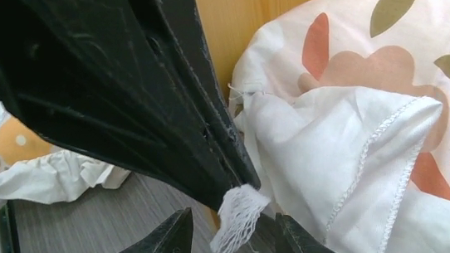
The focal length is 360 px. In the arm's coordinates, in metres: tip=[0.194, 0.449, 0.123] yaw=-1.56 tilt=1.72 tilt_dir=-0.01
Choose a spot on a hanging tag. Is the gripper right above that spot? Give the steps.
Hanging tag: pixel (237, 221)
Spot straight below the gripper: (231, 220)
Offset right in the image ≈ 0.008 m
Offset up in the image ≈ -0.028 m
Image right, in the arm's axes = (cos(yaw), sin(yaw)) = (cos(-1.56), sin(-1.56)) = (0.011, -1.000)
Image up, in the arm's axes = (-sin(yaw), cos(yaw)) = (1.000, 0.011)
Move = offset right · image right + offset up · image up = 0.008 · (0.011, -1.000) + (-0.028) · (1.000, 0.011) = (-0.028, -0.008) m
New position = tip + move = (0.194, 0.449) + (-0.028, -0.008) = (0.166, 0.441) m
Distance to move = √((-0.028)² + (-0.008)²) = 0.029 m
Lined up (within 0.02 m)? 0.029 ≥ 0.02, so no
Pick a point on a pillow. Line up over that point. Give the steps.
Pillow: pixel (42, 166)
Spot straight below the gripper: (231, 220)
Offset right in the image ≈ -0.192 m
Offset up in the image ≈ 0.151 m
Image right, in the arm's axes = (cos(yaw), sin(yaw)) = (cos(-1.56), sin(-1.56)) = (0.011, -1.000)
Image up, in the arm's axes = (-sin(yaw), cos(yaw)) = (1.000, 0.011)
Move = offset right · image right + offset up · image up = -0.192 · (0.011, -1.000) + 0.151 · (1.000, 0.011) = (0.149, 0.194) m
New position = tip + move = (0.194, 0.449) + (0.149, 0.194) = (0.343, 0.643) m
Distance to move = √(0.149² + 0.194²) = 0.245 m
Lined up already (within 0.02 m)? 0.245 ≥ 0.02, so no
